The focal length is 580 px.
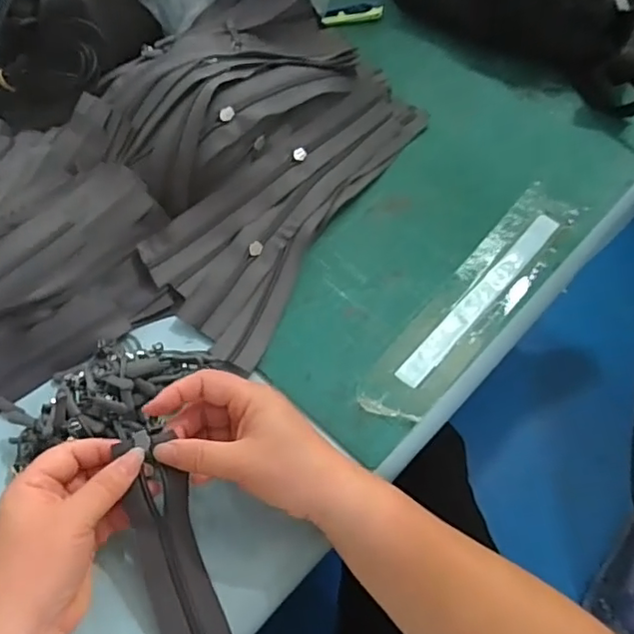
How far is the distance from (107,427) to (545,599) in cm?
30.0

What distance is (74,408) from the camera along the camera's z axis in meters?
0.394

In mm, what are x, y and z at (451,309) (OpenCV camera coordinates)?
(109, -6, 482)

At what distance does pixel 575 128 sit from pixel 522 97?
60mm

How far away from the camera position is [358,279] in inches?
19.43

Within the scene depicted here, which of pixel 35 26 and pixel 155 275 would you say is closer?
pixel 155 275

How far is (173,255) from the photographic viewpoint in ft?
1.555

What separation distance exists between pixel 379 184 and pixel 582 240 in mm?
185

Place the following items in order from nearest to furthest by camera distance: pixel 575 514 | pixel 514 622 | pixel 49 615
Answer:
pixel 49 615
pixel 514 622
pixel 575 514

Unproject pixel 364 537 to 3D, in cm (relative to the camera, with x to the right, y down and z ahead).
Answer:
(2.8, 13.3, 34.7)

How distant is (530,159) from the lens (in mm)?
575

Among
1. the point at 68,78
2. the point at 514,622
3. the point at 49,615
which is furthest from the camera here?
the point at 68,78

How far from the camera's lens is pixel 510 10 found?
2.022 ft

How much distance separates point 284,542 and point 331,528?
0.152 feet

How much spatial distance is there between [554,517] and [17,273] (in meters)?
1.030

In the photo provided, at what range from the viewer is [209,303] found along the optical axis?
0.468 meters

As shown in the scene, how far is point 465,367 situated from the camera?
0.462 meters

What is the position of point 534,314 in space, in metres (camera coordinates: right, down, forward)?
(0.187, -0.002, 0.517)

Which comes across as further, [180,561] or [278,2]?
[278,2]

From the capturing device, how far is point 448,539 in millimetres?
351

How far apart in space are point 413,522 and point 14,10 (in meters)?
0.553

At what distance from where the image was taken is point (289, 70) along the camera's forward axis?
20.42 inches

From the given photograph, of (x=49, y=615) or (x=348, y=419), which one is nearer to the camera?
(x=49, y=615)
